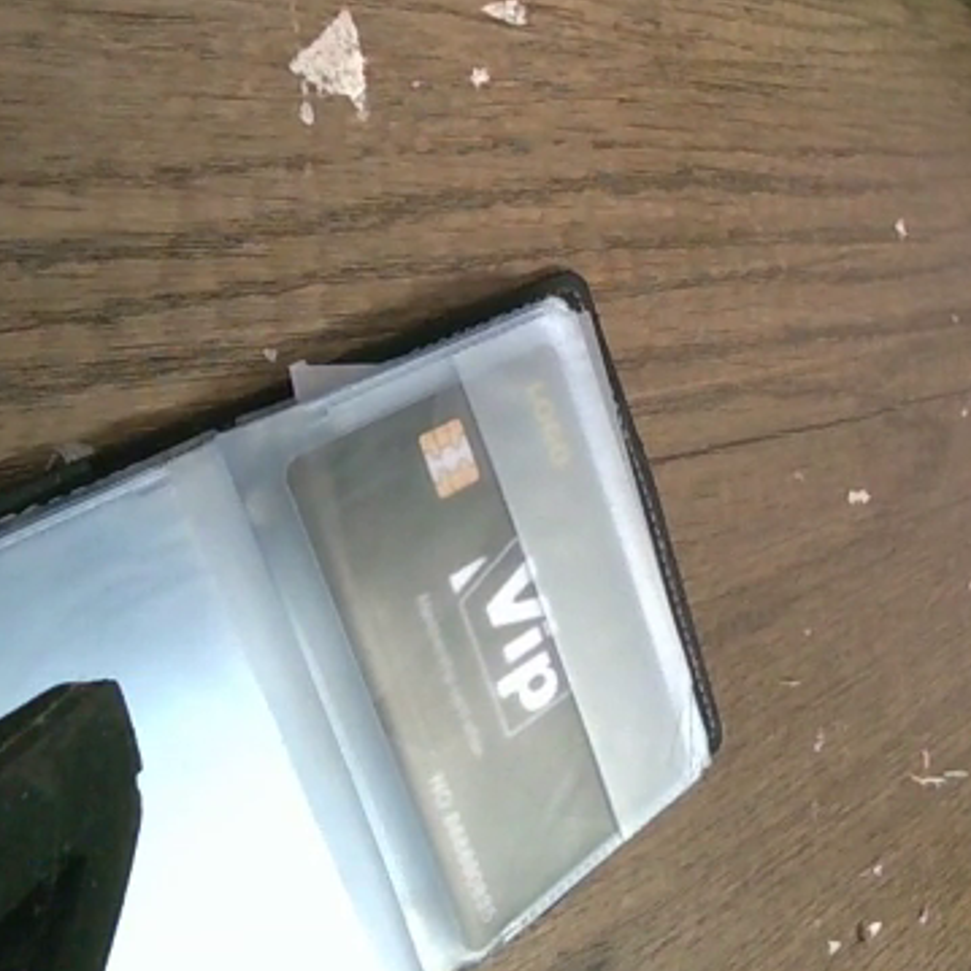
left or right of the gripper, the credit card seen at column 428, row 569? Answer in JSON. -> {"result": "left"}
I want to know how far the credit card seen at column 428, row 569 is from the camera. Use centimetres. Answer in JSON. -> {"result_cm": 16.7}
